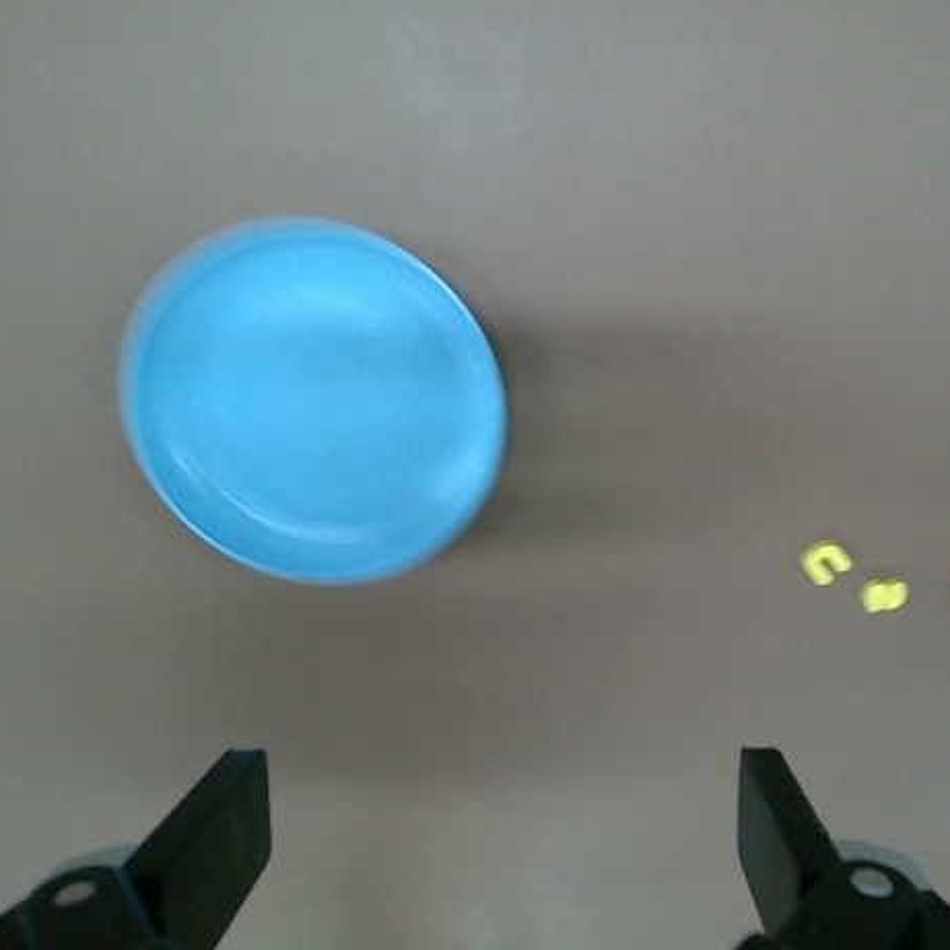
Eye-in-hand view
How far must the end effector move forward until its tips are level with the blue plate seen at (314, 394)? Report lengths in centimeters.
28.6 cm
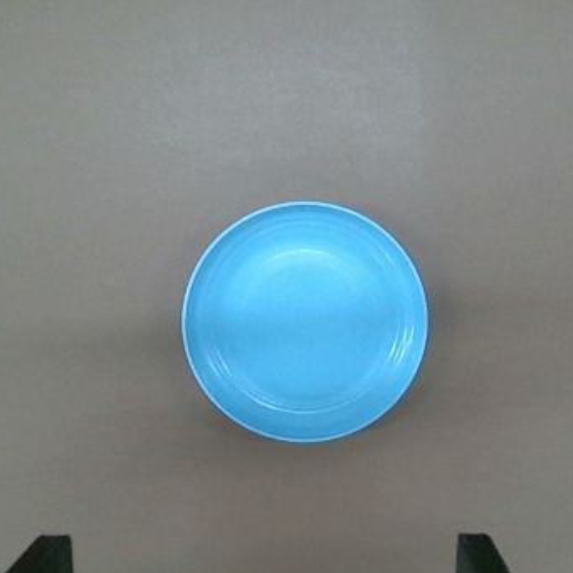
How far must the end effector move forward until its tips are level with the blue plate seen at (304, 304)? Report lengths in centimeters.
37.9 cm
